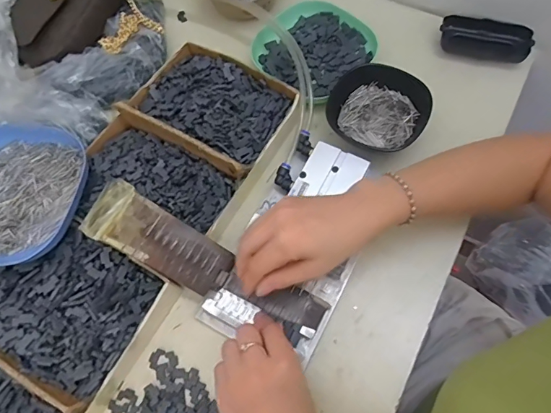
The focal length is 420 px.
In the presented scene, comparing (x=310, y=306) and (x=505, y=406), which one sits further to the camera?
(x=310, y=306)

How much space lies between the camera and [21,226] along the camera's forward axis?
437mm

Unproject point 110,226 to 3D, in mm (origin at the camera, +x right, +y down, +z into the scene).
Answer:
(-144, 16, 388)

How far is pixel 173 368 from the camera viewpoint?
421 mm

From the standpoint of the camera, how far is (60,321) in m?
0.407

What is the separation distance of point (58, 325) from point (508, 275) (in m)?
0.644

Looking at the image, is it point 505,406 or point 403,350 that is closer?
point 505,406

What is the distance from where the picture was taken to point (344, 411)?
1.284 ft

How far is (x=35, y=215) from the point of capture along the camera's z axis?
0.440 meters

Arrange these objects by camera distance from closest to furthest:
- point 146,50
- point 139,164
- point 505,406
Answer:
point 505,406 < point 139,164 < point 146,50

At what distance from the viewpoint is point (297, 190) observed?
43.6cm

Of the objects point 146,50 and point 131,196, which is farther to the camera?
point 146,50

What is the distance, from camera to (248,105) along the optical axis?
19.32 inches

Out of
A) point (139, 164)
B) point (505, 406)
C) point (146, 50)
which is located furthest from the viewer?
point (146, 50)

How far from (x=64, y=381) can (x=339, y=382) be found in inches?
9.37

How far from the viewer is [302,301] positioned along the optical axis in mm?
408

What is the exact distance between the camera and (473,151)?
14.80 inches

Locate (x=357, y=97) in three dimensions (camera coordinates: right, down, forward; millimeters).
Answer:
(96, -128, 482)

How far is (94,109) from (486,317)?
0.557 meters

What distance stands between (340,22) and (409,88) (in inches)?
5.76

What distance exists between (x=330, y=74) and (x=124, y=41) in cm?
26.0

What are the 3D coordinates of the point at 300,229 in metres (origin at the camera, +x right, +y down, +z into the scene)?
(0.020, 0.018, 0.341)

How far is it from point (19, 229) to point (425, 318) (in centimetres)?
40.2
